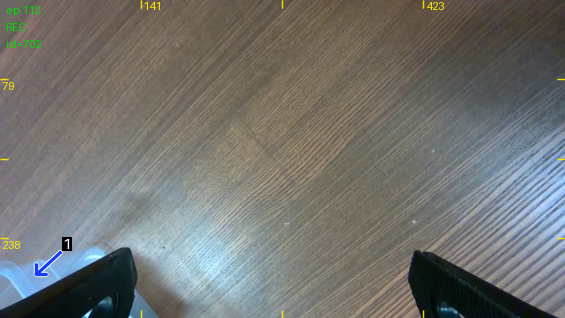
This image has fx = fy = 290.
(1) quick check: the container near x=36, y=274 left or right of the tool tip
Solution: left
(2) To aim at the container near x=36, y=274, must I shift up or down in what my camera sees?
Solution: down
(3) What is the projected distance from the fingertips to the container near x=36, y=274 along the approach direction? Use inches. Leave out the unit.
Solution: 4.4
